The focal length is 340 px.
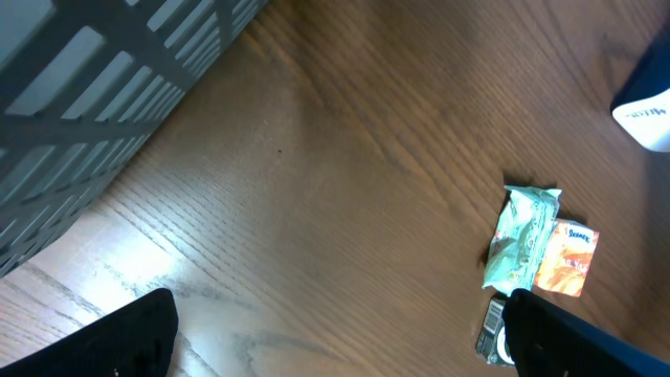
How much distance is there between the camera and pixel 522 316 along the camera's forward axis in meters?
0.081

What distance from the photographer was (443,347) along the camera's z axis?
1.182 ft

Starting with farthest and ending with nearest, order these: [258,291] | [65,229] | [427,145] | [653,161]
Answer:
[653,161] > [427,145] > [258,291] > [65,229]

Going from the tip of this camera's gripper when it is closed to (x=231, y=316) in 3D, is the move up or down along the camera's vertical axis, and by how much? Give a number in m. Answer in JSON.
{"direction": "down", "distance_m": 0.081}

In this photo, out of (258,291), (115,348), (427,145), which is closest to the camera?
(115,348)

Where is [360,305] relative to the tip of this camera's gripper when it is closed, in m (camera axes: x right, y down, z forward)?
(0.024, 0.080, 0.237)

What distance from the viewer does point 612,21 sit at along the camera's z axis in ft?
1.185

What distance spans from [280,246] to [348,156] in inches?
4.02

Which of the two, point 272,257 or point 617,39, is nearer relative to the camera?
point 272,257

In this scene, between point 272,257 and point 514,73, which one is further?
point 514,73

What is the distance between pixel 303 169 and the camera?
303 millimetres

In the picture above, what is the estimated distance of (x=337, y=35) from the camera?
29.6 cm

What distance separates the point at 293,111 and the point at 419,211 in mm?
153

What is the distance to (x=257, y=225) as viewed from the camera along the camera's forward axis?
0.300 meters

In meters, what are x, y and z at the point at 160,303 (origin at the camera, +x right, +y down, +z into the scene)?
(-0.047, 0.030, 0.090)

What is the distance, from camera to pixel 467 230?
35.0 cm

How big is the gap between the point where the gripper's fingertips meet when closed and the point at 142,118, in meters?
0.161

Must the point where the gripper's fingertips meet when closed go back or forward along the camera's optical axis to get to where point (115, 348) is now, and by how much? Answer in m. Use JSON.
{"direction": "back", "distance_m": 0.022}

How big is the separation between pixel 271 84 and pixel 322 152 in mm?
73

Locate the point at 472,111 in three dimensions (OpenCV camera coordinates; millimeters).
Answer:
(134, -77, 335)

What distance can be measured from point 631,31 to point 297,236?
42.1 centimetres

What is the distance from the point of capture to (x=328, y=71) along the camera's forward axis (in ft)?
0.978

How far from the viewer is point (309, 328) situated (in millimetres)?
323

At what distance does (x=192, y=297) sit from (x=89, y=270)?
0.272ft

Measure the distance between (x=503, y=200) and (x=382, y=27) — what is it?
212mm

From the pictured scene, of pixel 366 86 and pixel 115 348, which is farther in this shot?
pixel 366 86

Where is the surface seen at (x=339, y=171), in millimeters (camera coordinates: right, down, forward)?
(2, -16, 311)
